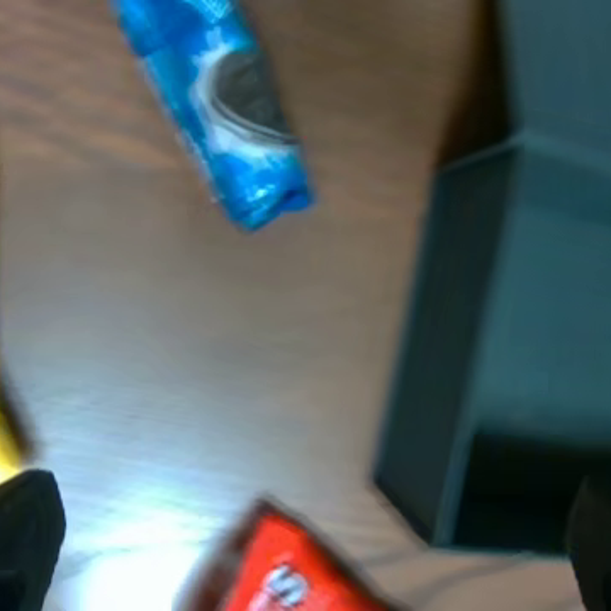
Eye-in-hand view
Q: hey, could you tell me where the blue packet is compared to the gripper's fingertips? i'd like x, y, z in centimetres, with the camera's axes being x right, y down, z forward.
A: (-5.0, -14.8, 14.1)
